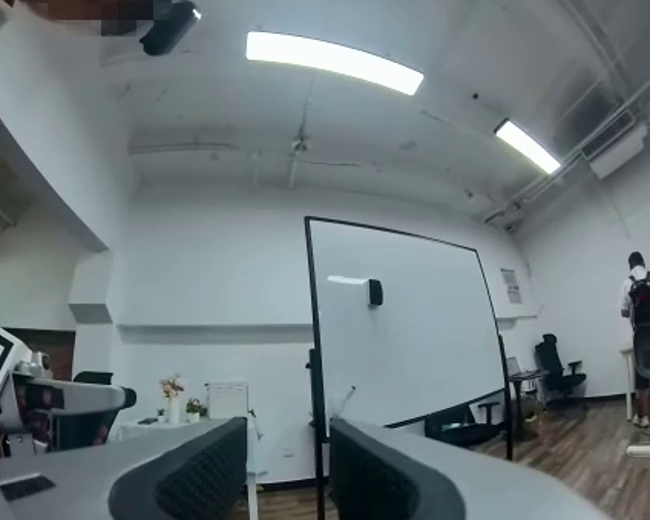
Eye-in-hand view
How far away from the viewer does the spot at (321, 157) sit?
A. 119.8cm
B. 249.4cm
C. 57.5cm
B
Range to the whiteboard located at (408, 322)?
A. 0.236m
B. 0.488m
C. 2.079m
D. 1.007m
D
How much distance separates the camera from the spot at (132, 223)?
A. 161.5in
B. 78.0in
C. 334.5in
B
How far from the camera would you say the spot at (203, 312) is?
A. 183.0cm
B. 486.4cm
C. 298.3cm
A
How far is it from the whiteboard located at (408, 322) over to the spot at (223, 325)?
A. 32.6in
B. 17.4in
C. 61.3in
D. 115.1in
C
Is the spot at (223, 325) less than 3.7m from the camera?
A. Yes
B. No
A
